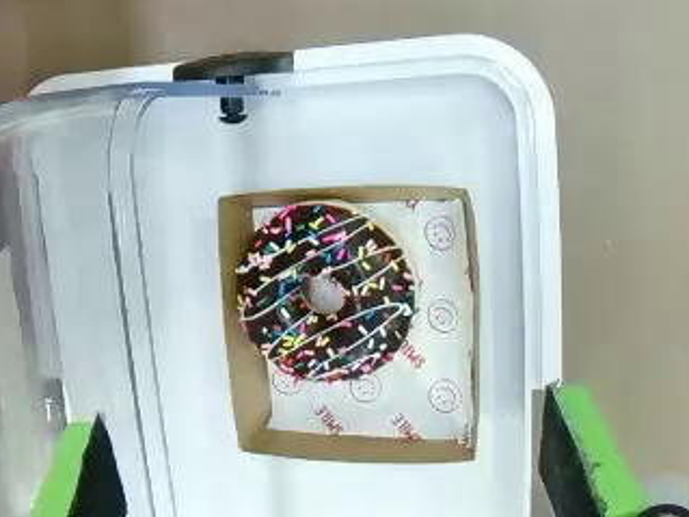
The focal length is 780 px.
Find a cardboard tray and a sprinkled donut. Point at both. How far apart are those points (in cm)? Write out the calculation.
Cardboard tray: at (251, 399), depth ~ 42.0 cm
Sprinkled donut: at (322, 280), depth ~ 38.0 cm
Difference across the image ~ 8.2 cm
Depth difference = 42.0 - 38.0 = 4.0 cm
Straight-line distance = sqrt(difference across the image**2 + depth difference**2) = sqrt(8.2**2 + 4.0**2) = 9.1 cm
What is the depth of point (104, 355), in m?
0.465
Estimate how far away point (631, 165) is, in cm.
37.7
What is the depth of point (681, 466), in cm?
38.6
